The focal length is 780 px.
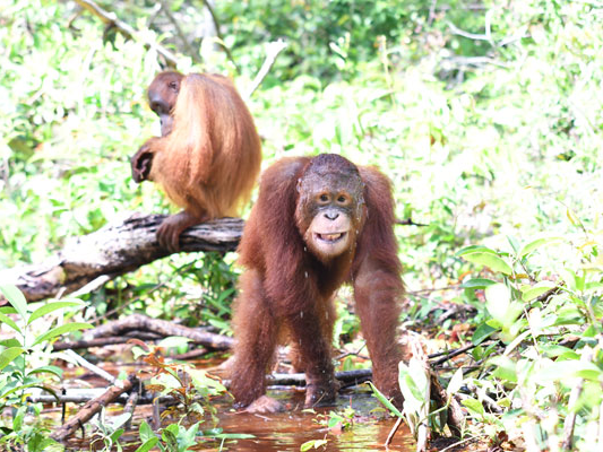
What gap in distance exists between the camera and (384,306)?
349cm

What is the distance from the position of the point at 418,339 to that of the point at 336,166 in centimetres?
112

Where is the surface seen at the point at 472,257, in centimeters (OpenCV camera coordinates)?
(55, 10, 250)

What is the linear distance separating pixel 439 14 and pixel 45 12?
464cm

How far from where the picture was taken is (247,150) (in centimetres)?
560

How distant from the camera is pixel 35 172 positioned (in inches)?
283

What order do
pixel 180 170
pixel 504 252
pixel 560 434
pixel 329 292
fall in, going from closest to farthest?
pixel 560 434 < pixel 504 252 < pixel 329 292 < pixel 180 170

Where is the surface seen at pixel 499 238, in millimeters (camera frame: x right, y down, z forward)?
(850, 56, 3322)

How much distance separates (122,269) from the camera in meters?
5.28

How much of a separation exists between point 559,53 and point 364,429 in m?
3.50

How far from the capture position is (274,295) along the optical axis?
12.0ft

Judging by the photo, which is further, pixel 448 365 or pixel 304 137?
pixel 304 137

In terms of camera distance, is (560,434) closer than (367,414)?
Yes

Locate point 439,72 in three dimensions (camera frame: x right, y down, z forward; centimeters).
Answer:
(171, -190, 959)

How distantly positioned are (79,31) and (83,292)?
431 centimetres

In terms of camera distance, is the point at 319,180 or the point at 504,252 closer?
the point at 504,252

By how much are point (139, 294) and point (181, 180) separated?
3.29 feet

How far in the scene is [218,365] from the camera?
15.8ft

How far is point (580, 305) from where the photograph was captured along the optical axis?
2.28m

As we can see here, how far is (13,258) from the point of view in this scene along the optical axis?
6.12 metres

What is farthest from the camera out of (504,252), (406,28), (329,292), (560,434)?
(406,28)

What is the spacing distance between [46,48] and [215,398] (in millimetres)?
4091

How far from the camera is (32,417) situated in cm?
356
